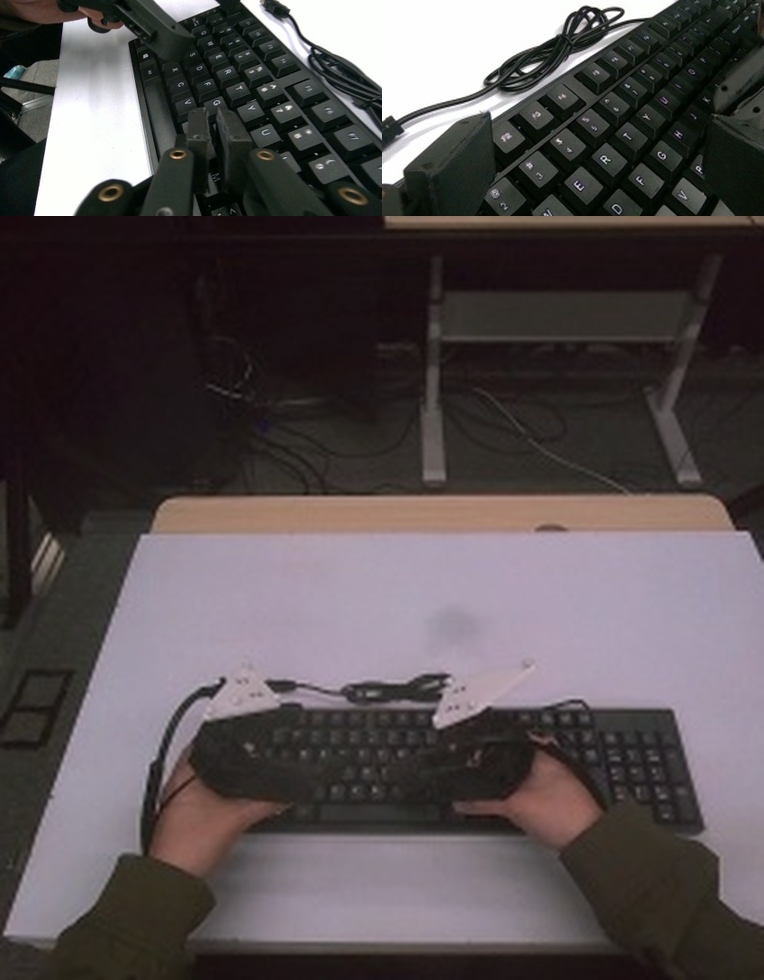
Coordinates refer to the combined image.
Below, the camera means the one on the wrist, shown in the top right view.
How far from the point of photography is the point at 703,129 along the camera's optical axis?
0.156 metres

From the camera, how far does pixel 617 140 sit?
0.465 feet

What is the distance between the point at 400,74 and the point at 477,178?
4.92 inches

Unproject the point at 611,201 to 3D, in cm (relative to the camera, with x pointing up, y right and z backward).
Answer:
(-4.1, 1.7, -12.1)

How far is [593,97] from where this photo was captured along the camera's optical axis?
15.9cm

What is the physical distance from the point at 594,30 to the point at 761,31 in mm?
108

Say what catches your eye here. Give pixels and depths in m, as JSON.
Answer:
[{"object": "matt black plastic keyboard", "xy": [637, 150], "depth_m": 0.139}]

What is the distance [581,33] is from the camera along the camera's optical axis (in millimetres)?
204

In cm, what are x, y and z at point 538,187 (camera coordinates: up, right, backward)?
(-3.4, -1.5, -11.8)

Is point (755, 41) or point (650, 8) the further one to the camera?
point (650, 8)

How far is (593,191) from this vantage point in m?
0.122

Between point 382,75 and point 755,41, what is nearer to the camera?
point 382,75

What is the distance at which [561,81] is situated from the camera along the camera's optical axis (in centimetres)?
16.2

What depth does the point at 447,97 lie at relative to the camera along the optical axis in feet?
0.545

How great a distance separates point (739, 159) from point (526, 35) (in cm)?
17.4

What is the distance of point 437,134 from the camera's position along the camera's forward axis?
5.89 inches

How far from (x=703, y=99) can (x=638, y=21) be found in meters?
0.102

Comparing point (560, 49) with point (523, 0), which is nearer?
point (560, 49)
